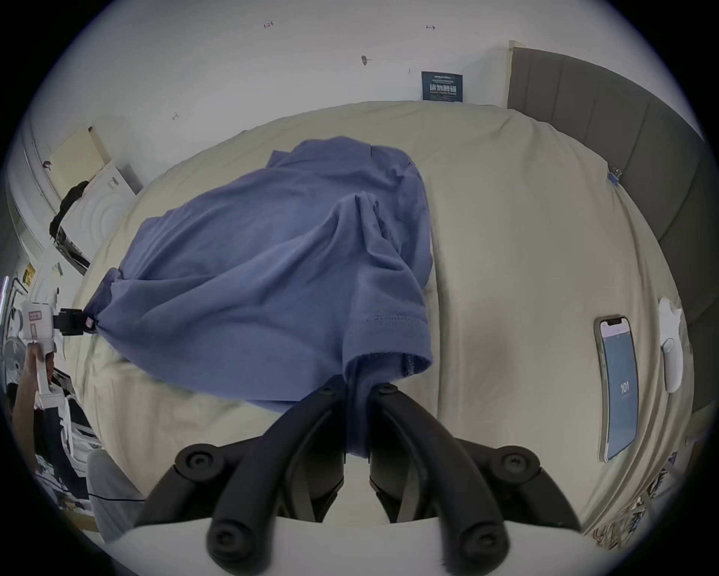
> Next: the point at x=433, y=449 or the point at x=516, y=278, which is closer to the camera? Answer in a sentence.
Between the point at x=516, y=278 and the point at x=433, y=449, the nearer to the camera turns out to be the point at x=433, y=449.
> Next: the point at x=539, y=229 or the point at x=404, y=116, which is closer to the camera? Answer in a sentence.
Between the point at x=404, y=116 and the point at x=539, y=229, the nearer to the camera turns out to be the point at x=539, y=229.
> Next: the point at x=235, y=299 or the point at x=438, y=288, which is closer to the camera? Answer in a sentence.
Between the point at x=438, y=288 and the point at x=235, y=299, the nearer to the camera turns out to be the point at x=438, y=288.
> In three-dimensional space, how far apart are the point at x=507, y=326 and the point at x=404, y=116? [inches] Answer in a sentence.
Going straight from the point at x=507, y=326 to the point at x=404, y=116 covers 17.1 inches.
